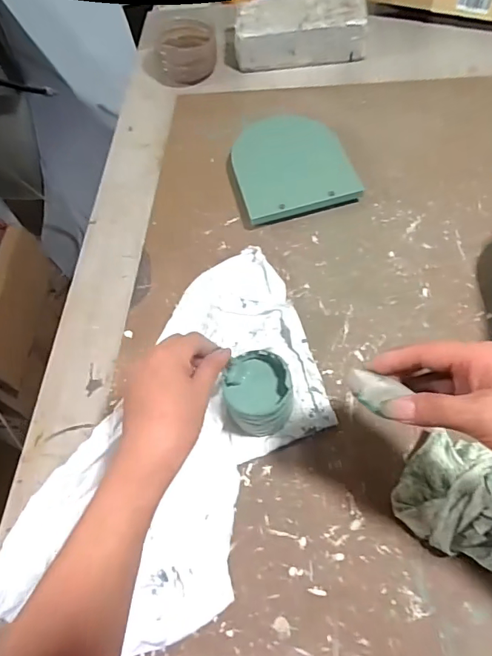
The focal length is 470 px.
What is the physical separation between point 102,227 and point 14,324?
2.747ft

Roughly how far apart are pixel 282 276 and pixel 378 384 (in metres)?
0.28

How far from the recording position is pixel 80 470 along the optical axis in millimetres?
452

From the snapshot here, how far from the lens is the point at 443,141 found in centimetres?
65.8

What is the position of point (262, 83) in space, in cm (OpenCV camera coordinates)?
(2.8, -41.6, 79.1)

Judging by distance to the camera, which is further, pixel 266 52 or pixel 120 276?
pixel 266 52

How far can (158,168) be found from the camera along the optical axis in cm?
70.0

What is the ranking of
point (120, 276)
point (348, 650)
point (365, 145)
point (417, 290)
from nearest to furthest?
point (348, 650) → point (417, 290) → point (120, 276) → point (365, 145)

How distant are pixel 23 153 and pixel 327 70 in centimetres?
124.3

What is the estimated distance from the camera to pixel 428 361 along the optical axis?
0.31 meters

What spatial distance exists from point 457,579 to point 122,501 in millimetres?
287

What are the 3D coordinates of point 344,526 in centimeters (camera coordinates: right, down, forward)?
(8.8, 17.8, 41.9)

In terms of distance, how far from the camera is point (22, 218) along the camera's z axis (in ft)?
5.94

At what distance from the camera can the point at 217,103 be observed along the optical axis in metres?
0.74

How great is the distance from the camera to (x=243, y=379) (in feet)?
1.45

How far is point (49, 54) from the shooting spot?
1.16 meters

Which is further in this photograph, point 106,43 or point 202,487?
point 106,43

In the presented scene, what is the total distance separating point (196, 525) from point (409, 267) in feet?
1.22

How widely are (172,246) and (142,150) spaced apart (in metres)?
0.21

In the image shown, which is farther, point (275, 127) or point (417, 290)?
point (275, 127)

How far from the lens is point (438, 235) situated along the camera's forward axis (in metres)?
0.57

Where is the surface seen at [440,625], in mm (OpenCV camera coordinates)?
(156, 239, 376)

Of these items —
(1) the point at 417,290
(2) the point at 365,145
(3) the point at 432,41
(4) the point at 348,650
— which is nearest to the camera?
(4) the point at 348,650
